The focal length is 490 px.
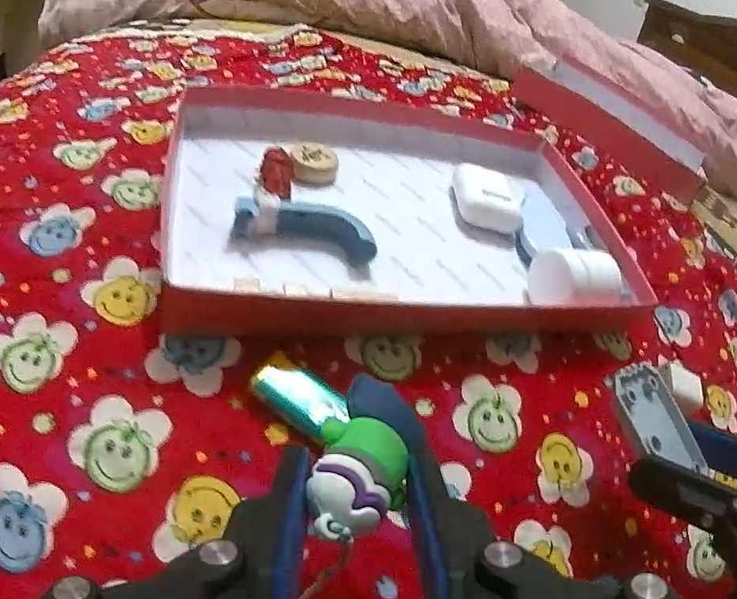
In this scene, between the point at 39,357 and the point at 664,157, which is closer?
the point at 39,357

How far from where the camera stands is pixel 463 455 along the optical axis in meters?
0.199

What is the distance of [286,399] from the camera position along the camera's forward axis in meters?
0.183

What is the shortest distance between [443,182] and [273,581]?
0.297 metres

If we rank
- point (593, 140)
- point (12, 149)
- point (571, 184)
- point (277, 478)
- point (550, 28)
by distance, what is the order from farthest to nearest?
point (550, 28)
point (593, 140)
point (571, 184)
point (12, 149)
point (277, 478)

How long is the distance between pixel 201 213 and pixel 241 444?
12.7 cm

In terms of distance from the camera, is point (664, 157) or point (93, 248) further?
point (664, 157)

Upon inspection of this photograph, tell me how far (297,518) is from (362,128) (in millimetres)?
287

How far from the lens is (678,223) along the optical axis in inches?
16.81

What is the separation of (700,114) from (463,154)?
75.0cm

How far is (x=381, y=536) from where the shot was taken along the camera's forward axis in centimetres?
16.7

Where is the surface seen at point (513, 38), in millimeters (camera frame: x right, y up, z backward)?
(265, 481, -770)

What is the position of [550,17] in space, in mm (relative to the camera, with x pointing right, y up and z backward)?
(363, 566, -802)

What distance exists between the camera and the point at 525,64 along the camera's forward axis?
2.528 feet

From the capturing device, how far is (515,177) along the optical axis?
37.1cm

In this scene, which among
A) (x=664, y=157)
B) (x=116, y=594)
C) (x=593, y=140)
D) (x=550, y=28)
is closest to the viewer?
(x=116, y=594)

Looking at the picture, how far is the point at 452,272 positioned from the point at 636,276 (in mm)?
130

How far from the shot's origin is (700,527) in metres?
0.127

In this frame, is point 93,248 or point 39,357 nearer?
point 39,357

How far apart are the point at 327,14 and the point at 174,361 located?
74.5cm

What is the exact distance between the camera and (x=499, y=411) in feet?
0.714

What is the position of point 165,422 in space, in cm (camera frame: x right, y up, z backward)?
(-7.9, -4.7, -17.3)

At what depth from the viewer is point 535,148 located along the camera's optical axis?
0.370 meters
